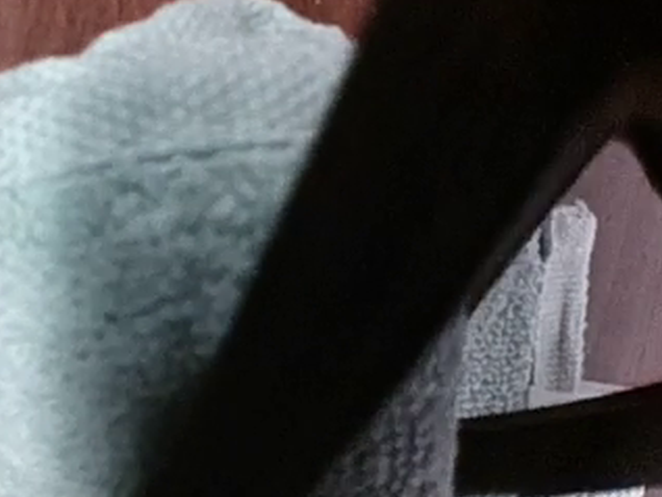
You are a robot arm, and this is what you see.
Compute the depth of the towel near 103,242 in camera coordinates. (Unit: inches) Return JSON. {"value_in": 2.0}
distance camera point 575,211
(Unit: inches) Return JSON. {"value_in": 5.0}
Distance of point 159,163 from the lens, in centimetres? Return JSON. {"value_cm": 5.1}
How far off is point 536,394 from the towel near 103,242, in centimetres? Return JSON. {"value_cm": 9.2}
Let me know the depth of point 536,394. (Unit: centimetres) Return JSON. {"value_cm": 12.2}
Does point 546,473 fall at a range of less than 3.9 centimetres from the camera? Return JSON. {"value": false}
